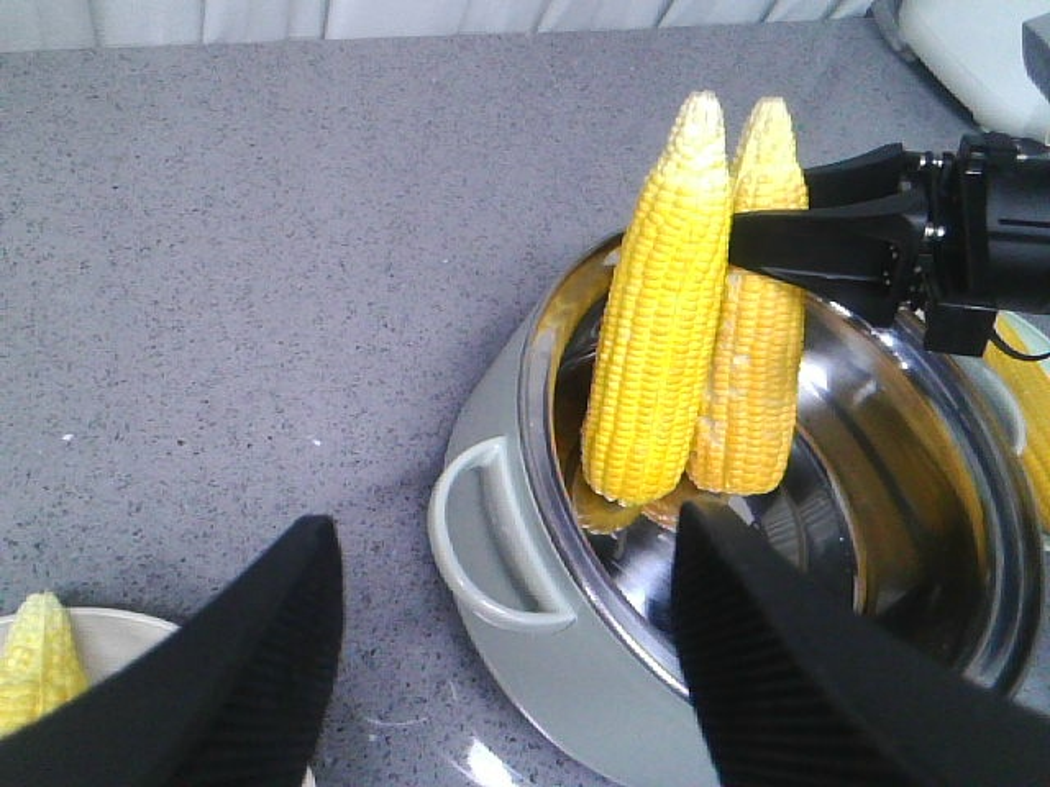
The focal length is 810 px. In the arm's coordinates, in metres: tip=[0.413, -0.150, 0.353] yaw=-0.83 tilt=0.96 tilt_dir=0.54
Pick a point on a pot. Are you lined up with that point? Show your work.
Pot: pixel (903, 507)
Spot straight below the gripper: (305, 757)
Error right in the picture ≈ 0.263 m
Error up in the picture ≈ 0.111 m
Picture right, in the arm's axes = (cos(yaw), sin(yaw)) = (cos(-0.83), sin(-0.83)) = (0.675, -0.738)
Picture up, in the arm's axes = (-sin(yaw), cos(yaw)) = (0.738, 0.675)
Move = error right * picture right + error up * picture up = 0.263 * (0.675, -0.738) + 0.111 * (0.738, 0.675) = (0.259, -0.119) m
Goal = tip + move = (0.413, -0.150) + (0.259, -0.119) = (0.672, -0.269) m
Length of the move = sqrt(0.259^2 + (-0.119)^2) = 0.285 m
Lined up (within 0.02 m)? 0.285 >= 0.02, so no
